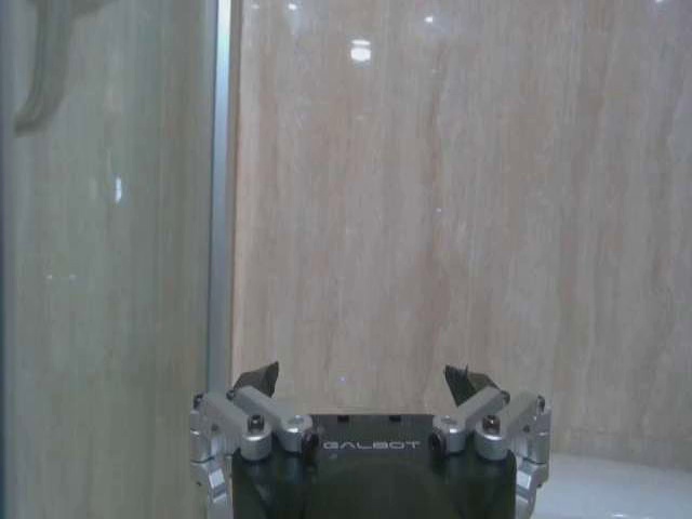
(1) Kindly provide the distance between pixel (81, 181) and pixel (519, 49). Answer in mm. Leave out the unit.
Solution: 818
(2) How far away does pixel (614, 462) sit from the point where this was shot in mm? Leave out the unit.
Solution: 592
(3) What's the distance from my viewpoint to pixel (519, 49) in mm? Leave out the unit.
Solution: 614
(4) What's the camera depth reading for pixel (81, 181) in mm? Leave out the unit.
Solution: 651
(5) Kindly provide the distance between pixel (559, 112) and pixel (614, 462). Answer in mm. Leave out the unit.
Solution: 461
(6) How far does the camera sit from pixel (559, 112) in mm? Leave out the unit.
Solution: 612
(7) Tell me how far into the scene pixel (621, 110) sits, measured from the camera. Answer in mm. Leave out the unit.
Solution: 606
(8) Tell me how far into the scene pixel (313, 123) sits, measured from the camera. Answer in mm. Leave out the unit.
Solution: 648
